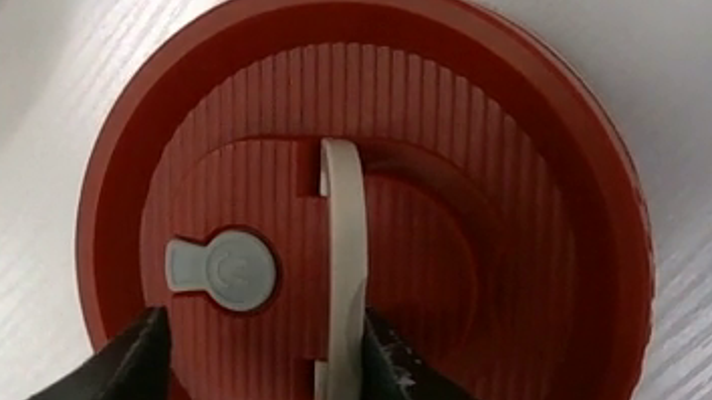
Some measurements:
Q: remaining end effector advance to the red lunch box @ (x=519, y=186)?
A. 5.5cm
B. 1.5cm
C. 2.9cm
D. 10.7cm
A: B. 1.5cm
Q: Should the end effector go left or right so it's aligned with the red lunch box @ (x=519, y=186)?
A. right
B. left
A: A. right
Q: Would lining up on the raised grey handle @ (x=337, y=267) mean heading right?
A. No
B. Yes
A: B. Yes
